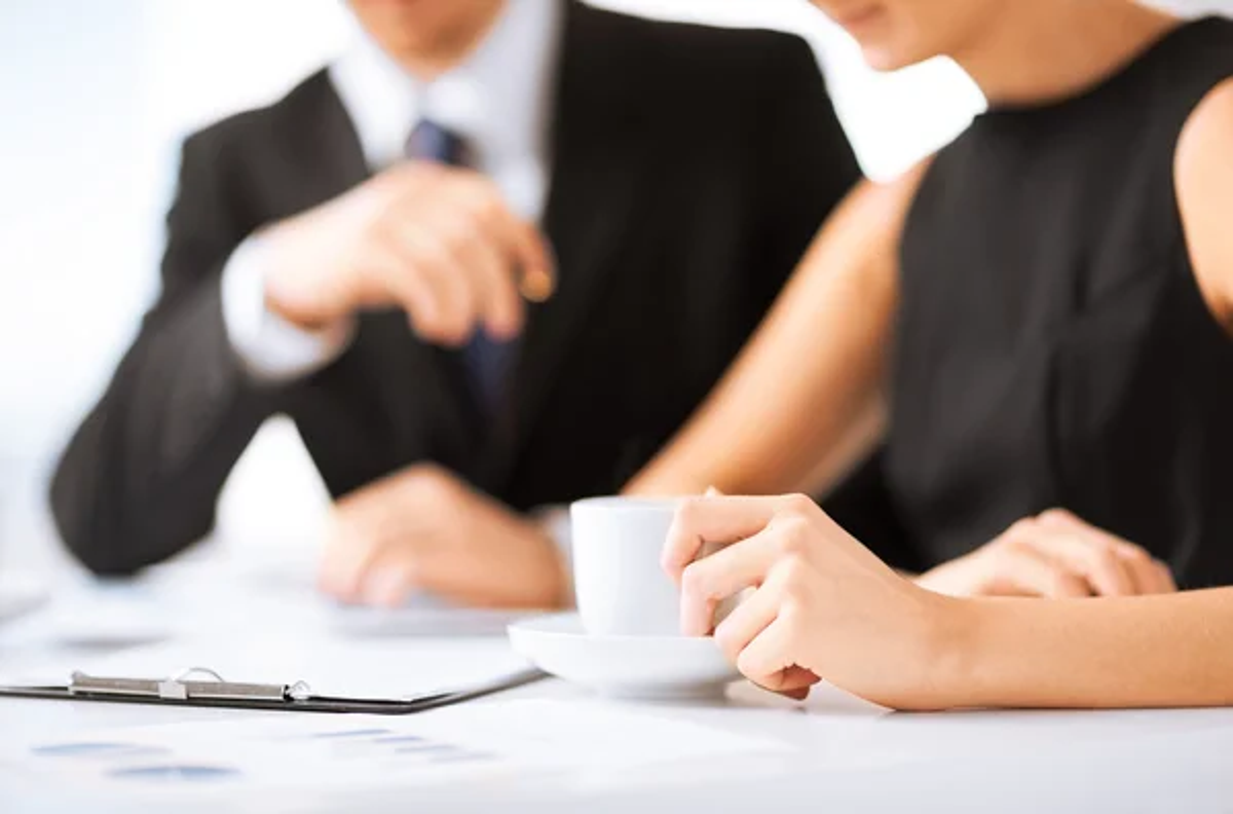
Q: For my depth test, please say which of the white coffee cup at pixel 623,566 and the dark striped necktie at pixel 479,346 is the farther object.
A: the dark striped necktie
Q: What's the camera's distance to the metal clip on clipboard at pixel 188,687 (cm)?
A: 124.4 cm
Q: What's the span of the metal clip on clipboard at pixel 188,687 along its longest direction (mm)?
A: 125 mm
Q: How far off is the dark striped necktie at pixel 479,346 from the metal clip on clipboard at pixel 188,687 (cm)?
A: 83.8 cm
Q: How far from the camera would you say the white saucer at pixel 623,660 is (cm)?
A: 122.6 cm
